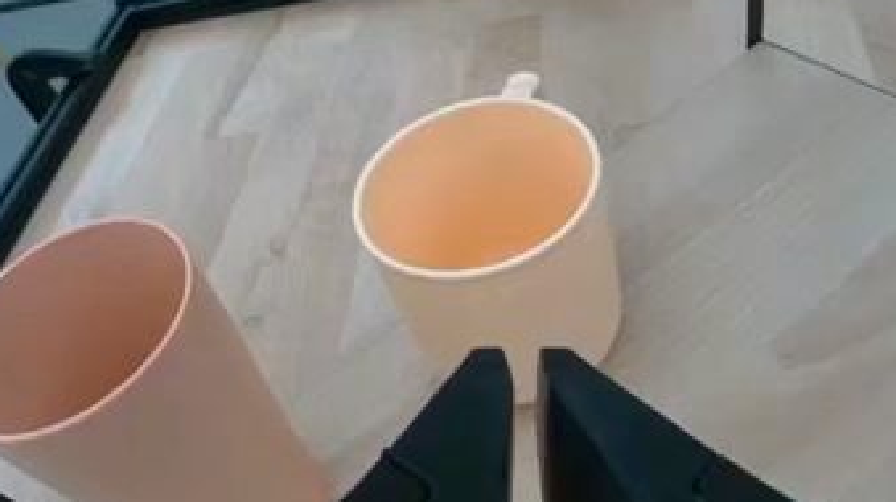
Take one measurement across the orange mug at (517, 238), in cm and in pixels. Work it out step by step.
Physical span ≈ 7.9 cm
Endpoints: (395, 305), (604, 192)
Span in the image = √((604 − 395)² + (305 − 192)²) = 238 px
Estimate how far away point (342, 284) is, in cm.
46.1
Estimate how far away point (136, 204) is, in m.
0.556
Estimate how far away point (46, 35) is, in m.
2.786
